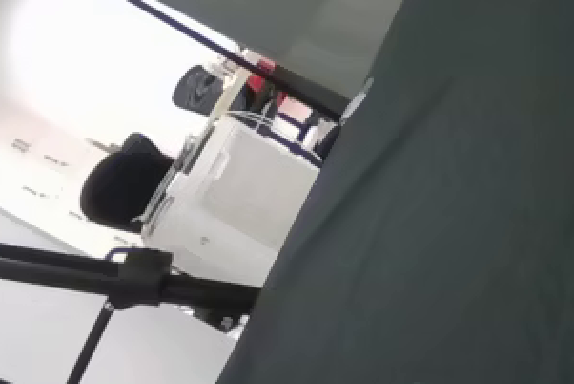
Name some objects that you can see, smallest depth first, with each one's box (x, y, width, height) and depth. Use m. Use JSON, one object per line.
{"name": "white desk", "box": [141, 117, 177, 168], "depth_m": 2.793}
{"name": "black office chair", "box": [80, 134, 94, 99], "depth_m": 3.277}

